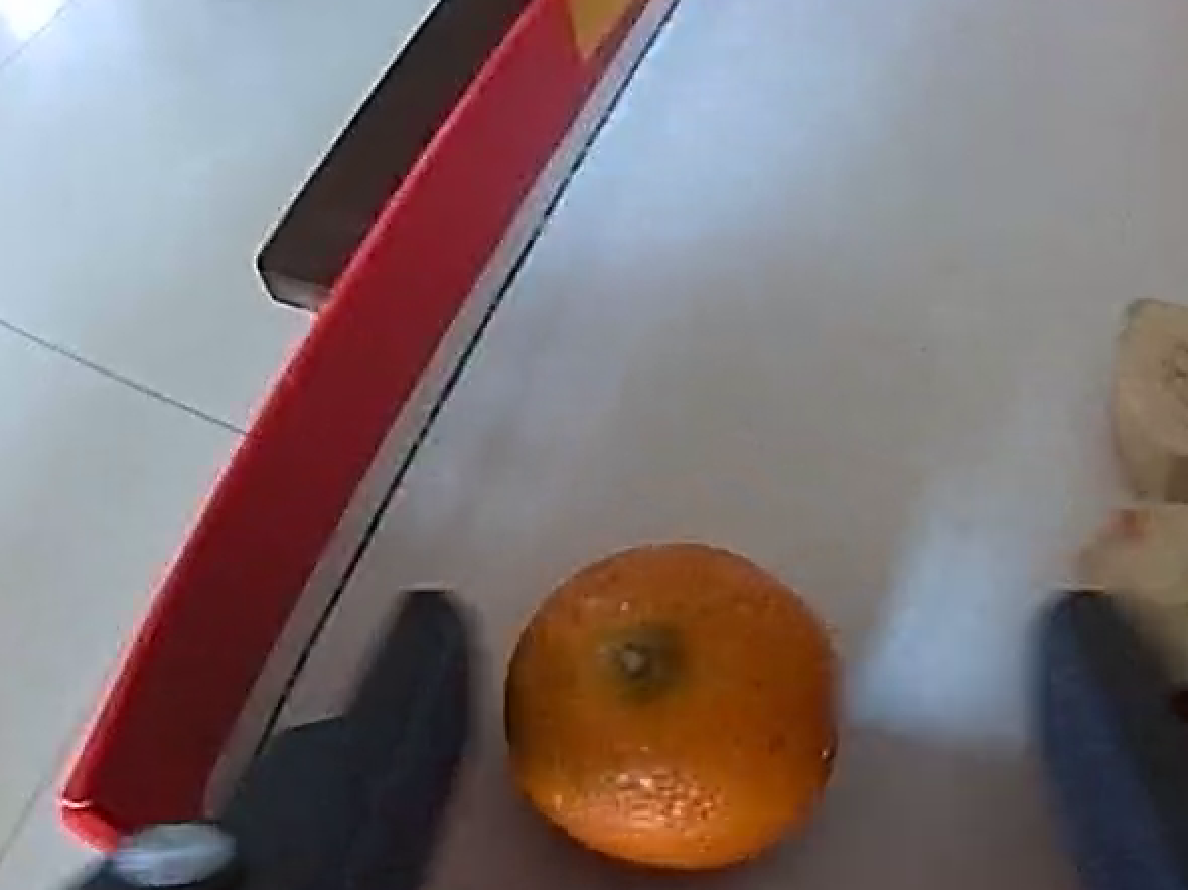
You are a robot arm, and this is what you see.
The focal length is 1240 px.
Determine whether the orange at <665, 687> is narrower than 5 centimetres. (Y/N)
Y
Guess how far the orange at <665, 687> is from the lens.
around 10.5 centimetres
